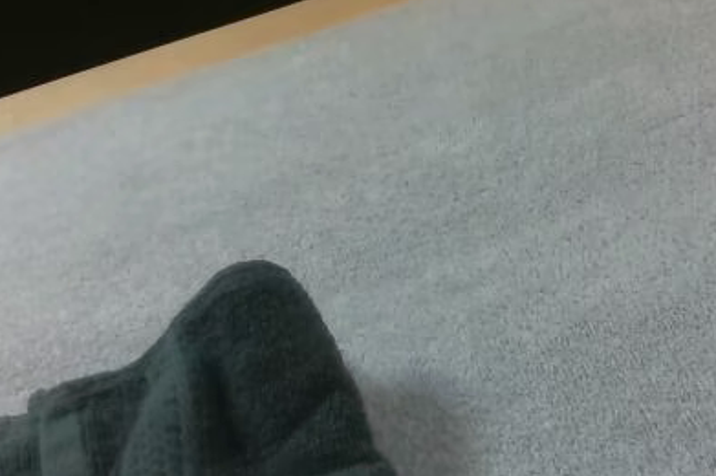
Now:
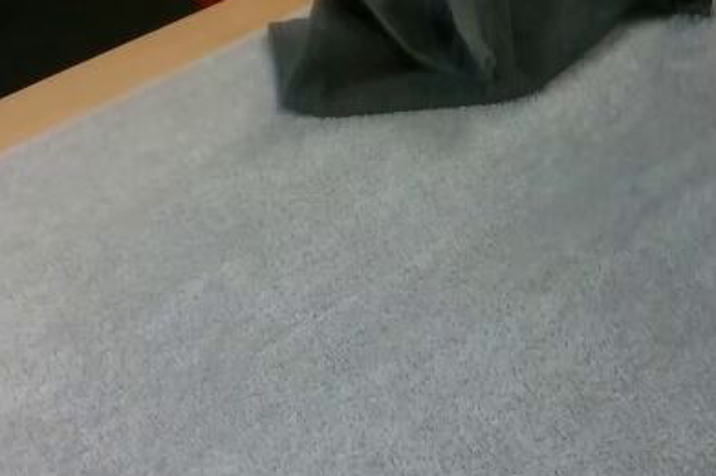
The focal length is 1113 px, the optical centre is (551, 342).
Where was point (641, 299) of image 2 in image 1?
out of view
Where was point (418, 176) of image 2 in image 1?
out of view
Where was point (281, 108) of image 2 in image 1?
out of view
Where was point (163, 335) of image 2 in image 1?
[565, 115]
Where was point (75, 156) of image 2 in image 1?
out of view
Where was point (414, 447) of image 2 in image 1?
out of view
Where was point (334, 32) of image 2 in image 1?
out of view
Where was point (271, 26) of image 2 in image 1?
out of view
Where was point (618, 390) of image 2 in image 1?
out of view
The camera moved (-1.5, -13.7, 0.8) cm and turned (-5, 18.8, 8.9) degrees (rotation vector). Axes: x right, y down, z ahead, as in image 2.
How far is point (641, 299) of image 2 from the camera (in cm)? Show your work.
Same point in image 1: out of view, so can't triangulate
Depth by eye ≈ 49.3 cm
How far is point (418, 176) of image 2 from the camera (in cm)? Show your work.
Same point in image 1: out of view, so can't triangulate
Depth by eye ≈ 54.1 cm
